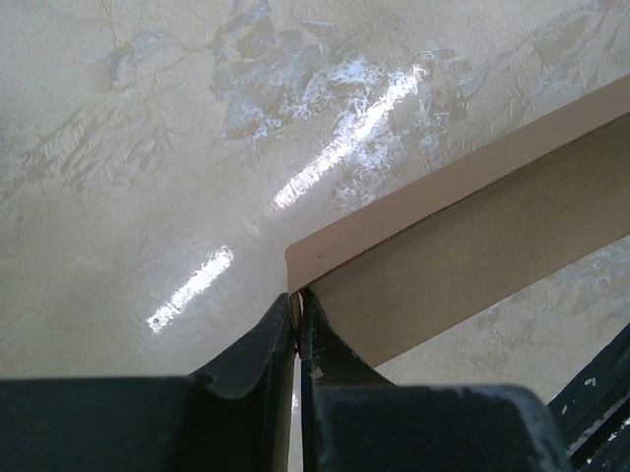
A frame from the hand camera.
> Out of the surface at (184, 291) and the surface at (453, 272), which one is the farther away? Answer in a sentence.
The surface at (184, 291) is more distant.
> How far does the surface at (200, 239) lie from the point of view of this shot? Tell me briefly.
Roughly 241 millimeters from the viewpoint.
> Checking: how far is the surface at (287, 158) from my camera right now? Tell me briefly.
Approximately 242 millimeters.
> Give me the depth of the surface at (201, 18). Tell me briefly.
241 millimeters, roughly.
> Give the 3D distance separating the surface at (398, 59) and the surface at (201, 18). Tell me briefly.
About 128 millimeters apart.
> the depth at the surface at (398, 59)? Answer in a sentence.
I'd estimate 243 millimeters.
